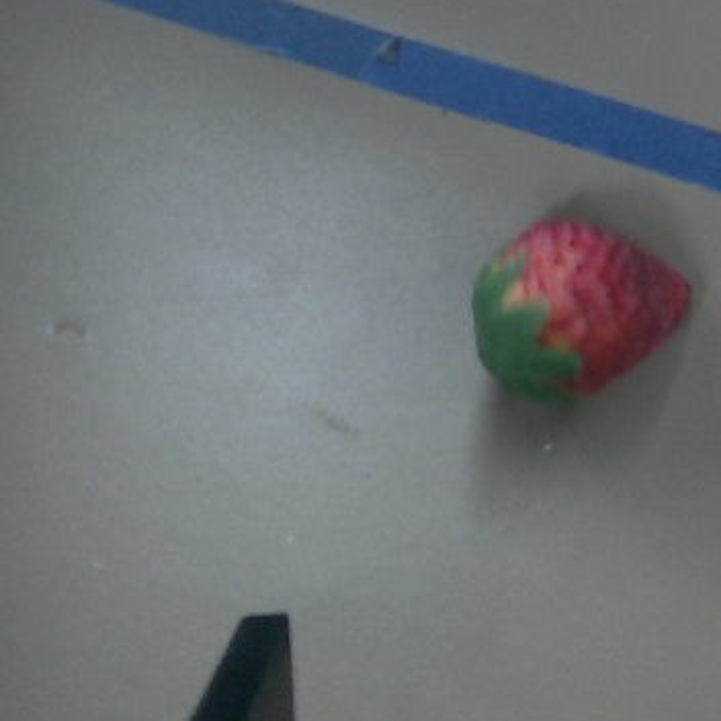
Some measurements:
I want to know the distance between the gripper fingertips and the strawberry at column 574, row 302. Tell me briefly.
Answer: The separation between the fingertips and the strawberry at column 574, row 302 measures 59 mm.
